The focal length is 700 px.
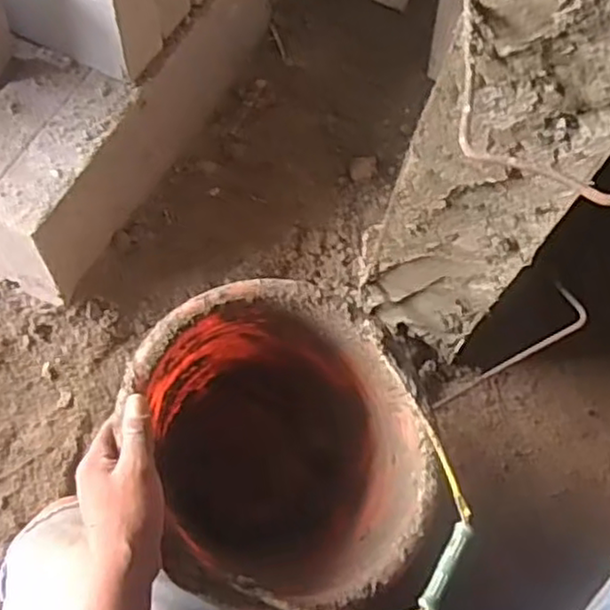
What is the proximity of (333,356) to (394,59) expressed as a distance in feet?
1.986

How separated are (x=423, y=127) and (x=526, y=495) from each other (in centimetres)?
49.4

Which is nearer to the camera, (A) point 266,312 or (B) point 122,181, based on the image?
(A) point 266,312

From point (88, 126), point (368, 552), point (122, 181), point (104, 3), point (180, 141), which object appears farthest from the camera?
point (180, 141)

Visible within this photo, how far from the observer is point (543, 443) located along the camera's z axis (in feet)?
2.924

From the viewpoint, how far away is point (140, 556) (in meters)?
0.521

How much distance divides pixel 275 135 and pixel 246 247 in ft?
0.673

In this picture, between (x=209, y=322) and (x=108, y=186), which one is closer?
(x=209, y=322)

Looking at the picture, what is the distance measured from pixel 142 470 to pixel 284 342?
0.218m

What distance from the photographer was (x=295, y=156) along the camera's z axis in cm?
101.9

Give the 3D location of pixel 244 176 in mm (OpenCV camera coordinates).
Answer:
(-88, -187, 1000)

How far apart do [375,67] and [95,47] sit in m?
0.479

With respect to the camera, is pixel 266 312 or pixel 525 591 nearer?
pixel 266 312

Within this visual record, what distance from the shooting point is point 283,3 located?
3.750 feet

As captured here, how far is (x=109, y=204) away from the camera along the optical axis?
862mm

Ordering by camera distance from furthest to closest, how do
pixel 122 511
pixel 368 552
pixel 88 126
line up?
pixel 88 126 → pixel 368 552 → pixel 122 511

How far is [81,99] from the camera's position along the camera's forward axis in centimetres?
79.8

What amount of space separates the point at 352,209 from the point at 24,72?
1.503 feet

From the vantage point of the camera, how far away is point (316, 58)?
3.658ft

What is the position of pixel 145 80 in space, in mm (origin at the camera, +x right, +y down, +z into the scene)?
(-193, -271, 819)

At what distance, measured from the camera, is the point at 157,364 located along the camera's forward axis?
0.609 meters

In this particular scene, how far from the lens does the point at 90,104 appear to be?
2.612ft

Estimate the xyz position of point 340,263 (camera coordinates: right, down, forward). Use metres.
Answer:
(0.045, -0.057, 0.928)
